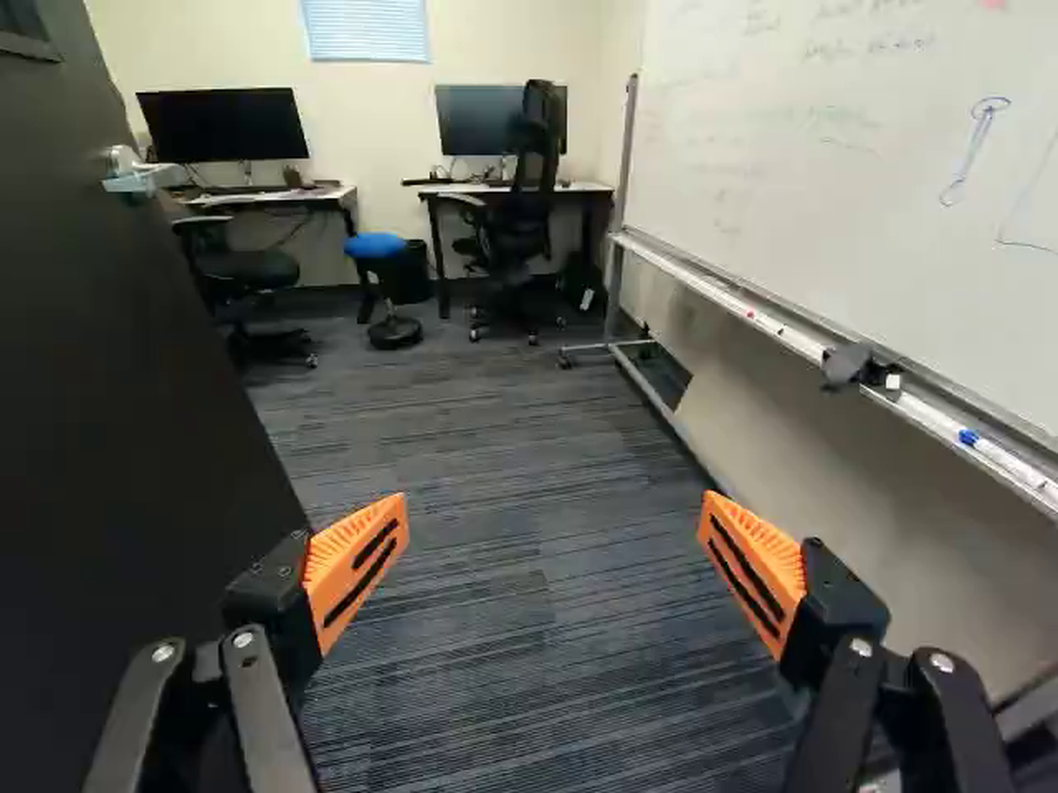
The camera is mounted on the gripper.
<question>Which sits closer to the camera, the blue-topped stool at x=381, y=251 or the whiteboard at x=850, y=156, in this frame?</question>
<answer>the whiteboard</answer>
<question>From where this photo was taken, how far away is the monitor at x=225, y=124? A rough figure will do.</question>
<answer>86 inches</answer>
